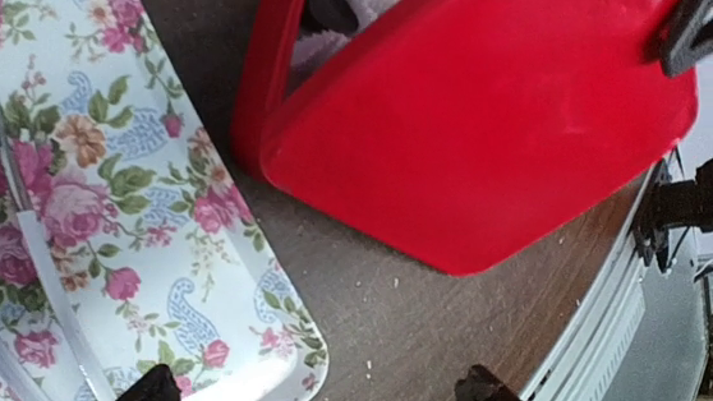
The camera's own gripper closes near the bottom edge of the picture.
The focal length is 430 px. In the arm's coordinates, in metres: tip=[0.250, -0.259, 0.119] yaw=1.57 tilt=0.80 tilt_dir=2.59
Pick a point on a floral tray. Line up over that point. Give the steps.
Floral tray: at (171, 273)
Going straight down, the gripper lands at: (210, 329)
Error right in the image ≈ -0.019 m
Error up in the image ≈ 0.026 m
Image right, in the arm's axes = (cos(yaw), sin(yaw)) = (cos(1.57), sin(1.57)) = (0.001, 1.000)
Image up, in the arm's axes = (-sin(yaw), cos(yaw)) = (-1.000, 0.001)
Move = error right × image right + error up × image up = -0.019 × (0.001, 1.000) + 0.026 × (-1.000, 0.001) = (-0.026, -0.019) m
New position = tip + move = (0.250, -0.259) + (-0.026, -0.019) = (0.224, -0.278) m
Distance to move = √((-0.026)² + (-0.019)²) = 0.032 m
Lined up already (within 0.02 m)? 0.032 ≥ 0.02, so no
